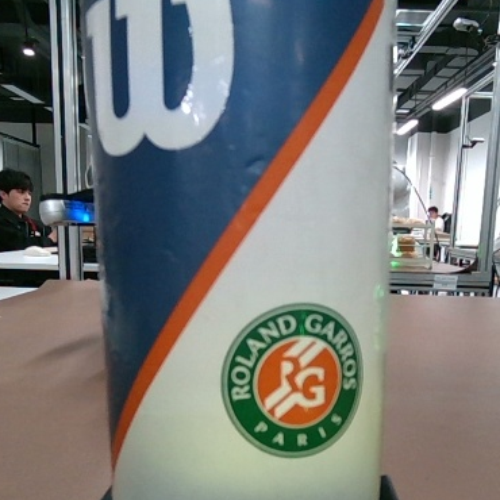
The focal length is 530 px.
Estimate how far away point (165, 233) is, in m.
0.09
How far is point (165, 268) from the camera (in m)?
0.09
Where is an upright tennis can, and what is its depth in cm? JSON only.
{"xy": [245, 299], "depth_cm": 9.1}
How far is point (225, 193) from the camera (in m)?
0.09
